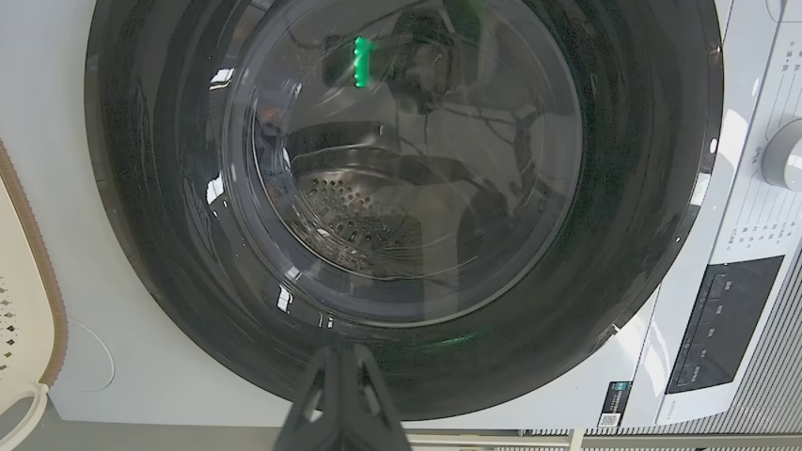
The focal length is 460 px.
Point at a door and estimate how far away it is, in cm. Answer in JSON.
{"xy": [149, 233], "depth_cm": 37.5}
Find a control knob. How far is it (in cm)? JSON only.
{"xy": [798, 152], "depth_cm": 30.0}
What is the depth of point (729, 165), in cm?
32.3
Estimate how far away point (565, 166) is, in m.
0.36
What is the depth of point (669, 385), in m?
0.42
